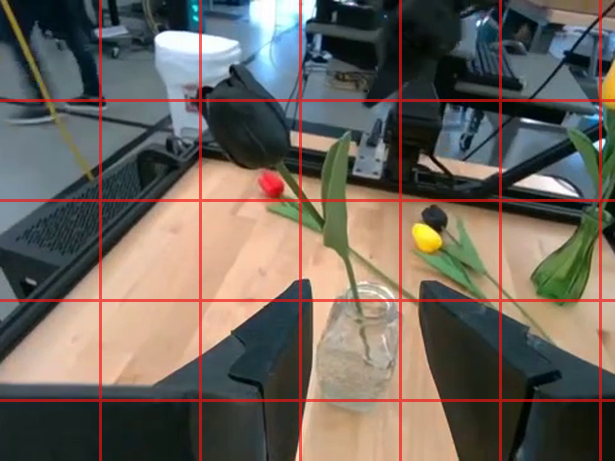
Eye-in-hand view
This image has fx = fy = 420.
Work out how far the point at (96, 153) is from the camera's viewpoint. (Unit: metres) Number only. 2.59
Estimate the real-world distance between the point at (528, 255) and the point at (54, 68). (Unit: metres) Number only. 4.26
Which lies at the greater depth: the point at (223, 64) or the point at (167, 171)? point at (223, 64)
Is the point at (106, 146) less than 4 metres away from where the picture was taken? Yes.
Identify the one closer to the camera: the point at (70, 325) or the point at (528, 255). point at (70, 325)
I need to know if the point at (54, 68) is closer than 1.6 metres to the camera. No.
